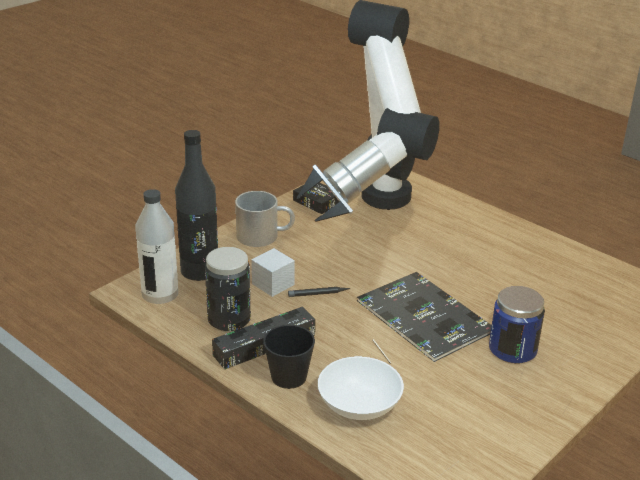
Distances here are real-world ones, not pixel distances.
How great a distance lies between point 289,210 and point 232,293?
0.336m

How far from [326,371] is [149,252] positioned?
0.407 m

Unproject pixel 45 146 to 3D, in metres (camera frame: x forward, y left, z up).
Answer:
(3.655, 1.035, 0.353)

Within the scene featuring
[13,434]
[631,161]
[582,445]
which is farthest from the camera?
[631,161]

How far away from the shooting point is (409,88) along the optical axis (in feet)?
5.980

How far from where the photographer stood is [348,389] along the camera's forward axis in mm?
1630

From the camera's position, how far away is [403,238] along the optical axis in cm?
204.1

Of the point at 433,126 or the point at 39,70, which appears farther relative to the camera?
the point at 39,70

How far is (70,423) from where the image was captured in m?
1.299

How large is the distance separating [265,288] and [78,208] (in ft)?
5.250

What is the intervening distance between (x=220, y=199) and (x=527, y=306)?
1.851 metres

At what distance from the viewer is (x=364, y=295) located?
1.850 m

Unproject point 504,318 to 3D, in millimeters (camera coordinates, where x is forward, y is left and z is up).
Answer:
(1659, -316, -134)

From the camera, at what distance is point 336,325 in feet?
5.854

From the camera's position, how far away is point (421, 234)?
2.055 metres

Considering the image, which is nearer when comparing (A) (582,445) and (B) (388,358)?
(B) (388,358)

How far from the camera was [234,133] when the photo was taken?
3.779 m
